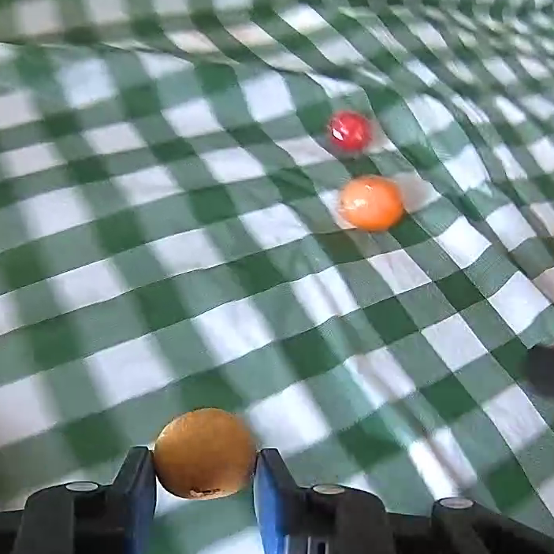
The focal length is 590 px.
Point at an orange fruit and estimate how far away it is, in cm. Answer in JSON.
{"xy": [371, 201], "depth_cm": 35.5}
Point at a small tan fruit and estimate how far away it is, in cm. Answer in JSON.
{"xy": [205, 454], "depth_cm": 13.5}
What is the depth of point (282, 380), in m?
0.296
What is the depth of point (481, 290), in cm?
35.0
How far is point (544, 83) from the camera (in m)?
0.518
